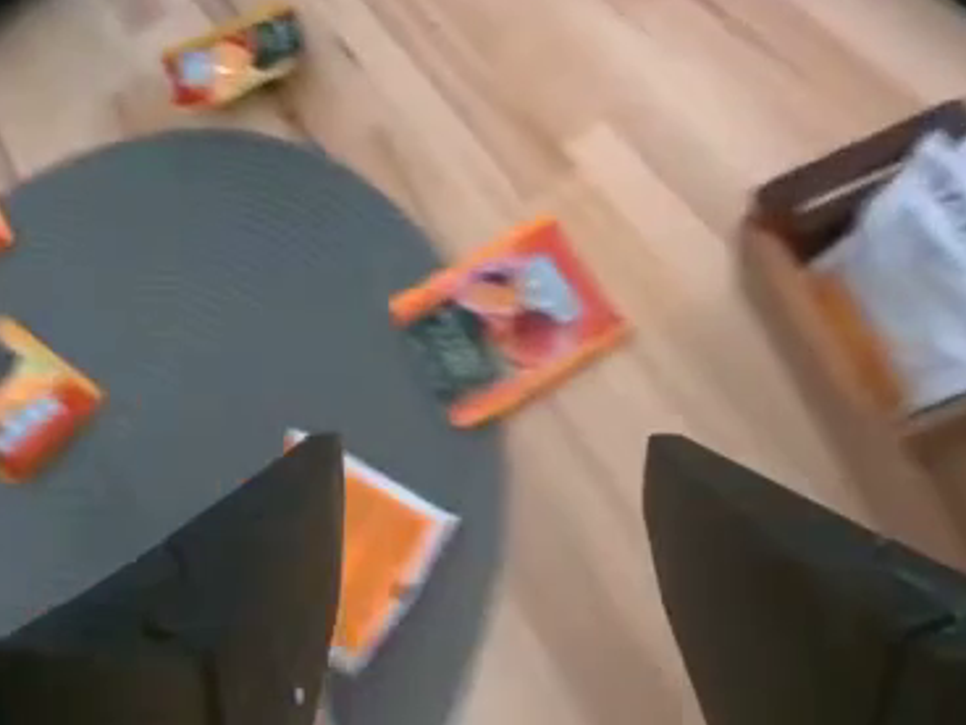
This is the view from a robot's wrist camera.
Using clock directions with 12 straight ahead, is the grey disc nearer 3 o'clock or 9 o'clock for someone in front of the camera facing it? 3 o'clock
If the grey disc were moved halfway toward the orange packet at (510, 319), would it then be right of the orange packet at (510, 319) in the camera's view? no
